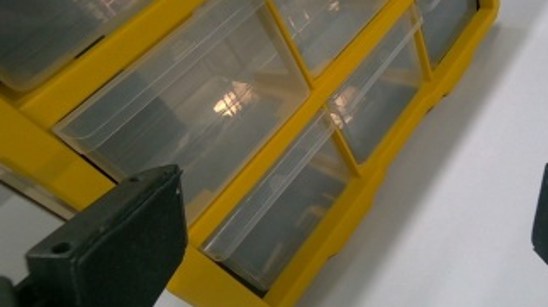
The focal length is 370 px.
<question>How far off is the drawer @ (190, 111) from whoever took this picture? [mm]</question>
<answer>185 millimeters</answer>
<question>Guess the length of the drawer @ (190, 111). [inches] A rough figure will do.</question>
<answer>5 inches</answer>
